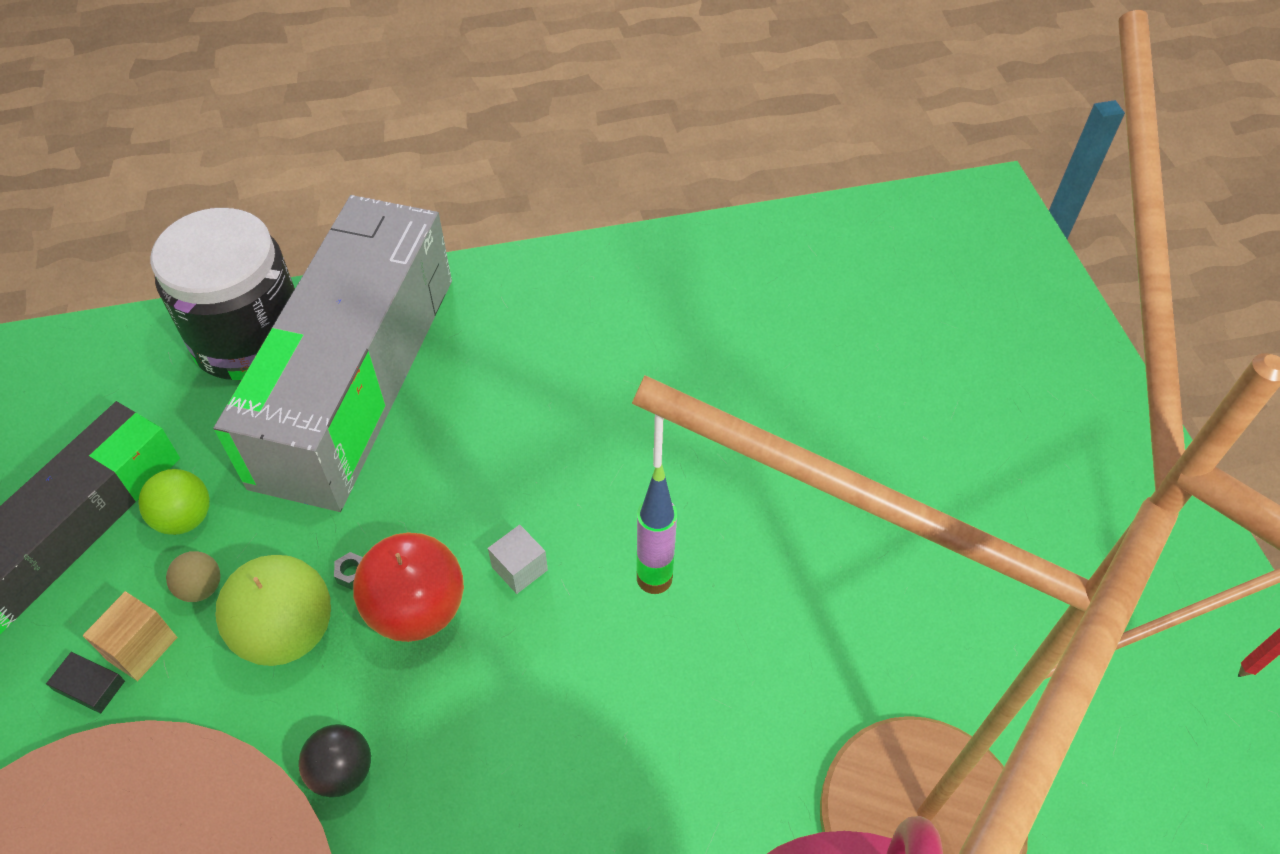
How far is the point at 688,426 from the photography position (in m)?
0.384

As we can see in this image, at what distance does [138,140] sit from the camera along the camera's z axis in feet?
7.187

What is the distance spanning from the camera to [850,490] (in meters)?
0.384

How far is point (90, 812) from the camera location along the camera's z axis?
0.621 metres

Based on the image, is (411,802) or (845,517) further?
(845,517)

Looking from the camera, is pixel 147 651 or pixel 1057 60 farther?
pixel 1057 60

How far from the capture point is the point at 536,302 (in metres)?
0.850

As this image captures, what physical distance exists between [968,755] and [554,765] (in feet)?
0.793

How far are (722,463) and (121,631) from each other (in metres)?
0.393

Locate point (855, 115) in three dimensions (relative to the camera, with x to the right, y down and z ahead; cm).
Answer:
(44.0, -63.7, 225.1)

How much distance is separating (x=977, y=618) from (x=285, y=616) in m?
0.425

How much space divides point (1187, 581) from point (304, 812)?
0.564 metres

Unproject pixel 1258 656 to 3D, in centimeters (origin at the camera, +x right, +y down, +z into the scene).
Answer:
(29.8, 11.1, 53.1)

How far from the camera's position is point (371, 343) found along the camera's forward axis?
730 mm

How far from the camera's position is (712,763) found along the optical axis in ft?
2.119

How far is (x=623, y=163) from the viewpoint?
2.163m

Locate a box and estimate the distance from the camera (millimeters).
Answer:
(338, 355), 722 millimeters
